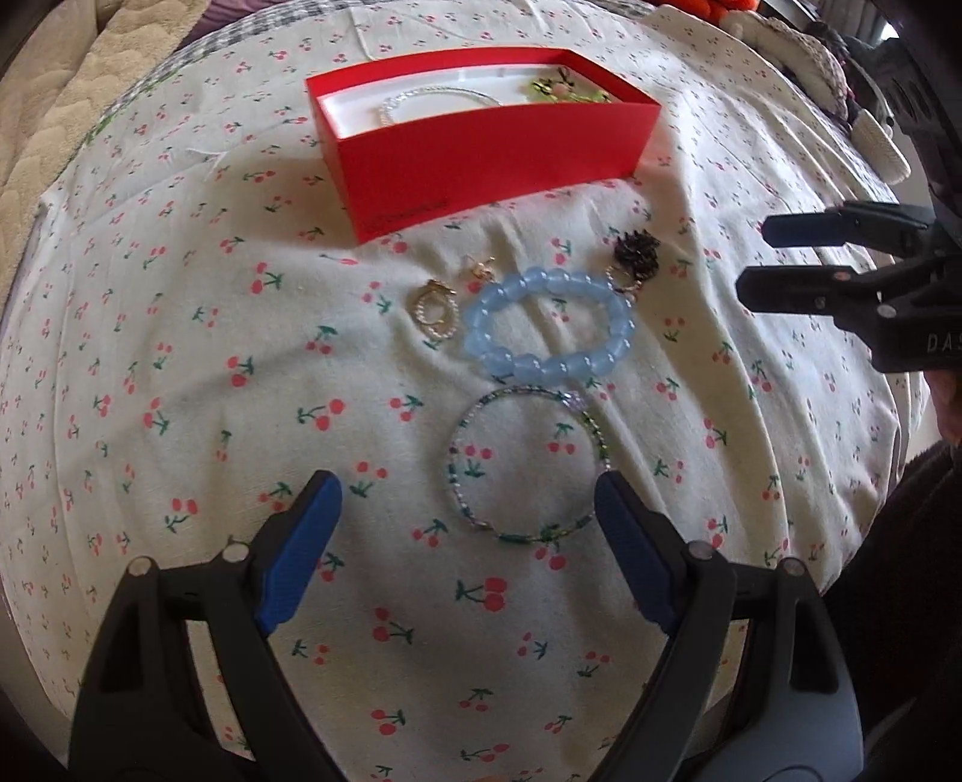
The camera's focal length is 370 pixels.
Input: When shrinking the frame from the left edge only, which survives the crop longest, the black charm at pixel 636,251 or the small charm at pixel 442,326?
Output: The black charm.
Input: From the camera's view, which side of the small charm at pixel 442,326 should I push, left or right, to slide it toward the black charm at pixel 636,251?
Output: Left.
